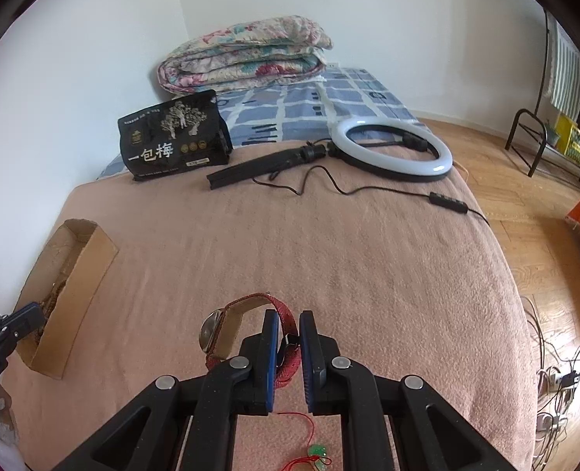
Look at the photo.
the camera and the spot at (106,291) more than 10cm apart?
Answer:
yes
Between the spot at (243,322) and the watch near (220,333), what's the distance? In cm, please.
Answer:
10.8cm
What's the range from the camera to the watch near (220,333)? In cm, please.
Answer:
13.2cm
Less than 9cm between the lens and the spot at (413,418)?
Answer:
yes
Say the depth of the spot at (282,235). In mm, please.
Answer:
311mm
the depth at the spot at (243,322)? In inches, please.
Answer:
9.3in
